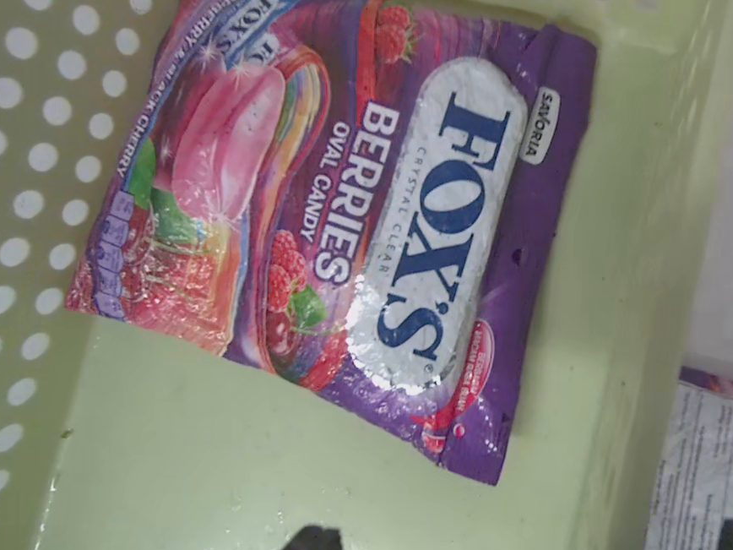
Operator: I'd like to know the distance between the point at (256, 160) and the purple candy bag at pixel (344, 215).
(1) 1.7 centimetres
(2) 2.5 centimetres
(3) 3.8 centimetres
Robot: 3
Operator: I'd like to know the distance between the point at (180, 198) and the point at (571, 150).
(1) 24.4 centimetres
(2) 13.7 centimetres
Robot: 2
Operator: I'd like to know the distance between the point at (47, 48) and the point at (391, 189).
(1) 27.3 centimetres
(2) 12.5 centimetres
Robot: 2
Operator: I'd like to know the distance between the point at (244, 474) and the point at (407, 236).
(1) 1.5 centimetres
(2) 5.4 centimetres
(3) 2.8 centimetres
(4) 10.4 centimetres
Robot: 4
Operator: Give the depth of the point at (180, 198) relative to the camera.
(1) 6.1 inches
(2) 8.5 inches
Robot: 2
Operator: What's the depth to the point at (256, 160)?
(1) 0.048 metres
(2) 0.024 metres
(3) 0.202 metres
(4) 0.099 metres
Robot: 3
